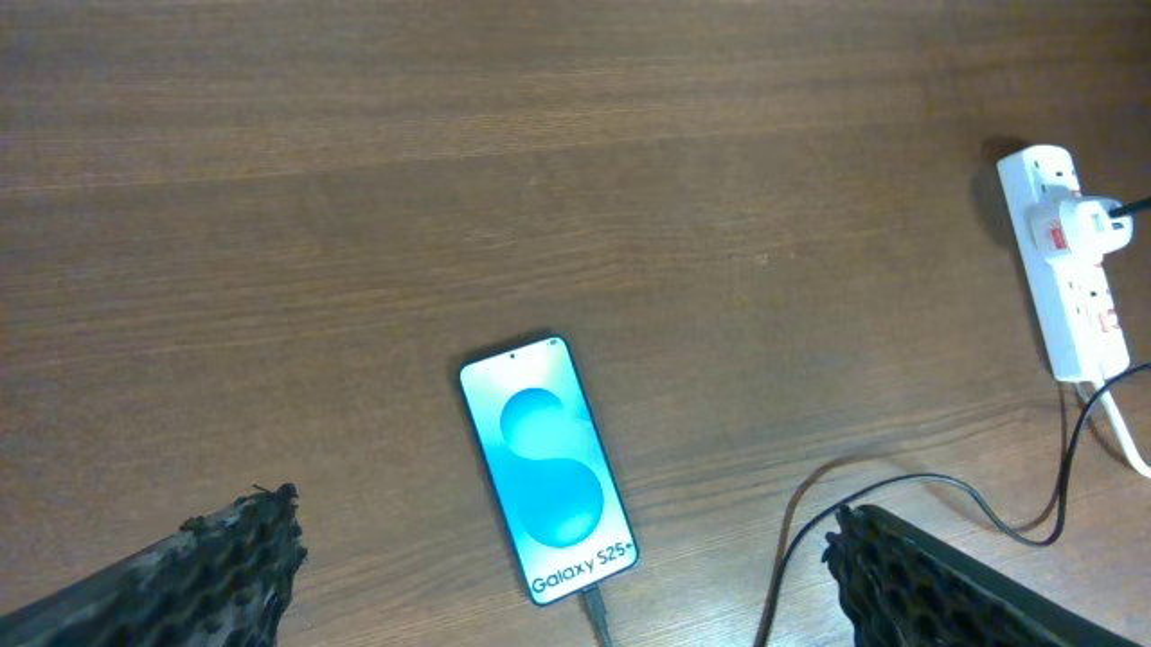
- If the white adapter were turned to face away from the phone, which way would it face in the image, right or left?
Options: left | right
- right
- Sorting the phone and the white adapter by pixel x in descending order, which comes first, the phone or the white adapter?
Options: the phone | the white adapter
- the white adapter
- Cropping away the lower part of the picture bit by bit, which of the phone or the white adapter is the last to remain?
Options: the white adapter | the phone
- the white adapter
